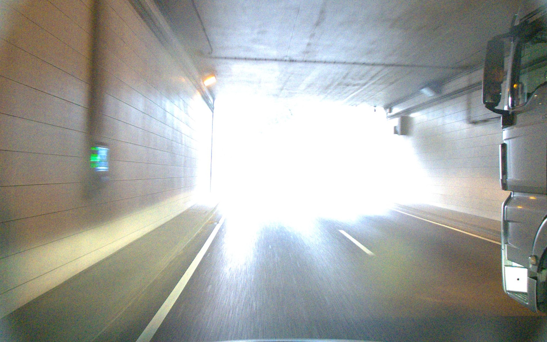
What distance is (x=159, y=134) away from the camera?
1003 cm

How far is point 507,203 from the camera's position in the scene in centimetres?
476

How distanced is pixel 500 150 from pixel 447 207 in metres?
11.9

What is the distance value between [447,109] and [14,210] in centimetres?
1506

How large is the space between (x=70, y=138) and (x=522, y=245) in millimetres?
4920

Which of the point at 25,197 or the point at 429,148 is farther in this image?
the point at 429,148

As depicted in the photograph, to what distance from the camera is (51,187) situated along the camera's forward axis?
4794mm

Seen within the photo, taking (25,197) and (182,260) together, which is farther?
(182,260)

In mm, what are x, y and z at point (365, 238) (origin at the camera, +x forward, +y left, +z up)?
(10098, -1930, -1475)

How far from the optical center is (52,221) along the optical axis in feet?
16.0

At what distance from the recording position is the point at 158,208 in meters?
10.2

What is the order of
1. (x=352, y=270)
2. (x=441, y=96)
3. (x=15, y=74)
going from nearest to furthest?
1. (x=15, y=74)
2. (x=352, y=270)
3. (x=441, y=96)

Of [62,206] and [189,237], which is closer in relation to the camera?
[62,206]

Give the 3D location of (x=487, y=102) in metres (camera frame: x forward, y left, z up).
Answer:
(4.66, -2.13, 0.64)

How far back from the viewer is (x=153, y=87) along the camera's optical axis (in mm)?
9335

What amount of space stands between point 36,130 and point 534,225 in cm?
481

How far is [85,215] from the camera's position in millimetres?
5826

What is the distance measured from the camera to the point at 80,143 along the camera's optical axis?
5536 millimetres

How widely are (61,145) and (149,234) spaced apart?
446 cm

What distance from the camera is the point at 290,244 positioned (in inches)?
366

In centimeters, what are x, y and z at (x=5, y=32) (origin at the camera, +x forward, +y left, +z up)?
(390, 231, 109)

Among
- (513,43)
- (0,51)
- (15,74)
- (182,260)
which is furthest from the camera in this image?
(182,260)

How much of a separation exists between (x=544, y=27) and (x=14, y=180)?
5.03 metres
